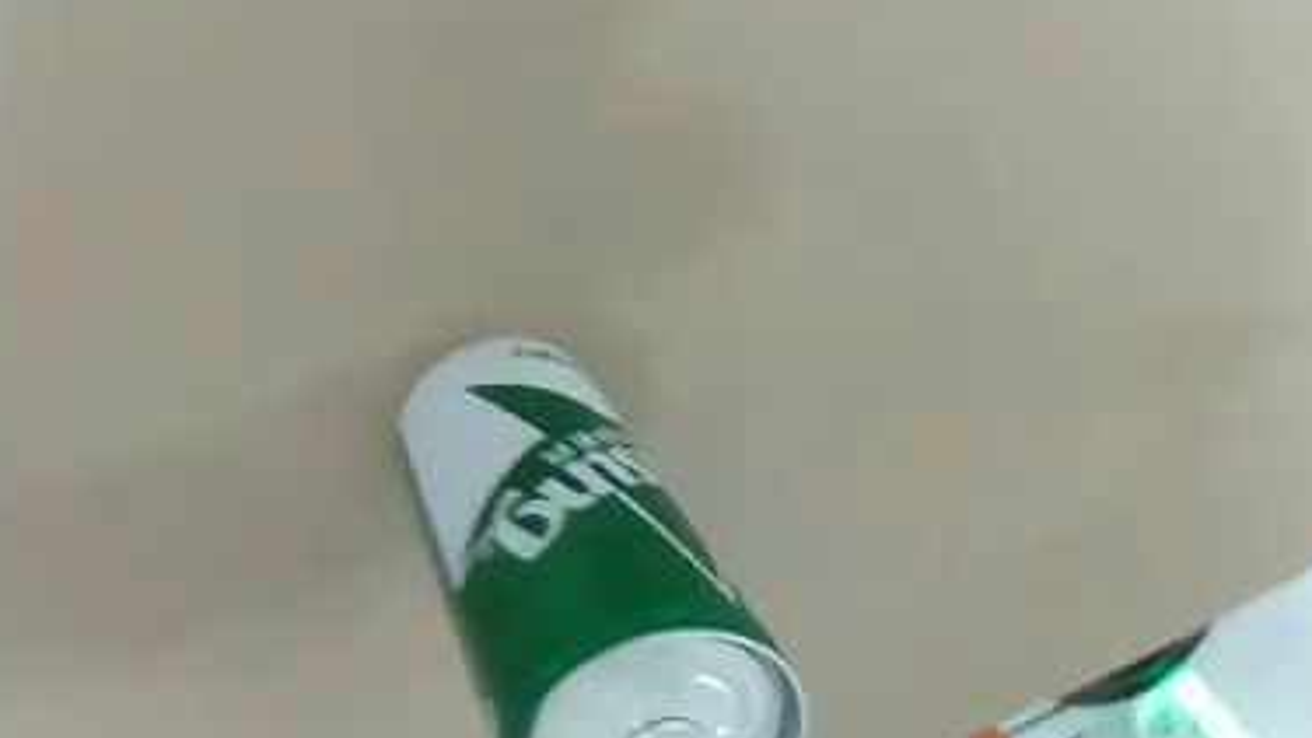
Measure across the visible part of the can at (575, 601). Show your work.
Actual size ~ 4.6 cm
Opposite edges: (462, 639), (711, 556)
Apparent size = sqrt((711 - 462)**2 + (639 - 556)**2) = 262 px
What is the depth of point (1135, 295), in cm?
35.0
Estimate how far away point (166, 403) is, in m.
0.30
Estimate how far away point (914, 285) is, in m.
0.33
